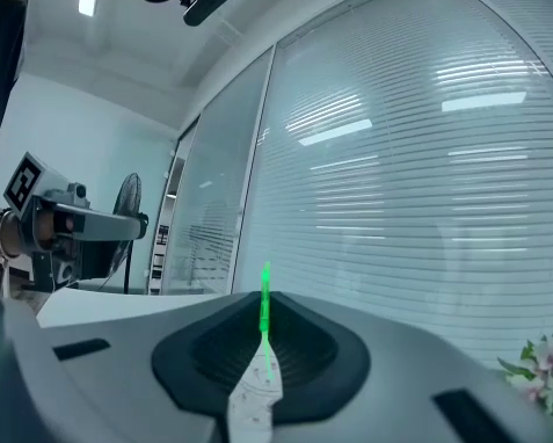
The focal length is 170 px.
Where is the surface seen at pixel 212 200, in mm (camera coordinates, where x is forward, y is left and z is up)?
(917, 350, 116)

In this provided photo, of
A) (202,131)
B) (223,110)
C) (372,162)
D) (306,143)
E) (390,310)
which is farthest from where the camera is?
(202,131)

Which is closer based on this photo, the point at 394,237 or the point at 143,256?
the point at 394,237

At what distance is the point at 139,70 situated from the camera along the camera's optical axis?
1.488 metres

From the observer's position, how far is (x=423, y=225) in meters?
0.327

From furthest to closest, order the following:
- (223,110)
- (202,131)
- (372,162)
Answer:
(202,131) → (223,110) → (372,162)

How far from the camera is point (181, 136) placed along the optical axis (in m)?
1.892

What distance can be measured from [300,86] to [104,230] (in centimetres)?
82.8

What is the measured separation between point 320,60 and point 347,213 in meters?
0.687

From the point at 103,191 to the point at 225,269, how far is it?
1.881 m

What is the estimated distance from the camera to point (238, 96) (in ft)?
3.226

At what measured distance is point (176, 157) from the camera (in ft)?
6.471

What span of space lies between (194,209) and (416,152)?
1138 millimetres

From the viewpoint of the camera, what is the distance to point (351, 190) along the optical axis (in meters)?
0.451

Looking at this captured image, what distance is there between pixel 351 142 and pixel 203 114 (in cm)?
152.8

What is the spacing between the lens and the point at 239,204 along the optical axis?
2.461 ft

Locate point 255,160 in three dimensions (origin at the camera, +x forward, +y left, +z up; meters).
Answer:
(0.731, 0.089, 0.266)

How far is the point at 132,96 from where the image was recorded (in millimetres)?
1518

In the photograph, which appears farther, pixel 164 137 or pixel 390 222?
pixel 164 137

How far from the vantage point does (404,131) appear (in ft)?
1.210

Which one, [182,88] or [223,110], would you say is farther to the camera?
[182,88]

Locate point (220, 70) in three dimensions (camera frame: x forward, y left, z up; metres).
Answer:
(1.439, 0.577, 1.624)

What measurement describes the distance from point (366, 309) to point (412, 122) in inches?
18.97
